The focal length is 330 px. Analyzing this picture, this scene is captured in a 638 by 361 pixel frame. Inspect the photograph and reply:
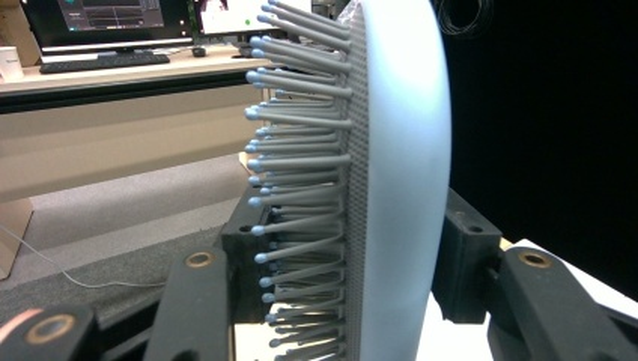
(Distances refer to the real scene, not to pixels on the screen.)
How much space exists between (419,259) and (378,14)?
53 mm

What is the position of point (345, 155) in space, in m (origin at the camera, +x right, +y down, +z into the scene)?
(0.007, -0.006, 0.078)

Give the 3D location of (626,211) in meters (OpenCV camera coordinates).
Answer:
(0.826, 0.084, 0.864)

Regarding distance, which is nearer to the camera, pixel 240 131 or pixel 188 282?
pixel 188 282

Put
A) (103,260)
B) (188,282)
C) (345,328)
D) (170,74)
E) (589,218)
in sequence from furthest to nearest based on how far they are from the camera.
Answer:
(103,260)
(589,218)
(170,74)
(345,328)
(188,282)

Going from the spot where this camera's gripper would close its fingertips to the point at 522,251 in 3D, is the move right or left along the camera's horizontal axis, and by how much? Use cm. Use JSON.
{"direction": "right", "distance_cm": 3.7}

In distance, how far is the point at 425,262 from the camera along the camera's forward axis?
0.072 m

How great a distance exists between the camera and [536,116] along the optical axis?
3.263ft

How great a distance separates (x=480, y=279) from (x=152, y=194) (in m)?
2.008

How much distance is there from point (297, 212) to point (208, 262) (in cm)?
2.7

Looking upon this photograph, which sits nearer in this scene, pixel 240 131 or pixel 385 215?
pixel 385 215

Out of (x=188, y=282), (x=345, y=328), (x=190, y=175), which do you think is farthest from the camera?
(x=190, y=175)

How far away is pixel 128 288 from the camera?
126.1 cm

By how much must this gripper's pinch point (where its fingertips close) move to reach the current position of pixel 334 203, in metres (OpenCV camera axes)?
(-0.006, 0.000, -0.028)

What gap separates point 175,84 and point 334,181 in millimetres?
894

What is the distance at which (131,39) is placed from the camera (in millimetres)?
1481

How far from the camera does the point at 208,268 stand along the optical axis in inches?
2.74

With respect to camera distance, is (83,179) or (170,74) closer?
(170,74)

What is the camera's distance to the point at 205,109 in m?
1.418

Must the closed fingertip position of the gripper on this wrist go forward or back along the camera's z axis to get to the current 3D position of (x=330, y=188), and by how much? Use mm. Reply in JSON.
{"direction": "back", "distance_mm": 30}

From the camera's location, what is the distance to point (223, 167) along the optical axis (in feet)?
7.009

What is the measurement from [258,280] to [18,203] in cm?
206.2

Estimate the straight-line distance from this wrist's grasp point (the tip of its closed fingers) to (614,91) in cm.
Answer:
107.4

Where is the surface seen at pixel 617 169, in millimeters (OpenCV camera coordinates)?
(799, -28, 860)

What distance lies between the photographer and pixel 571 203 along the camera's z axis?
97.2 centimetres

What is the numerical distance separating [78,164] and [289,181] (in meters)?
1.474

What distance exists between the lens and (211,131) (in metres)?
1.470
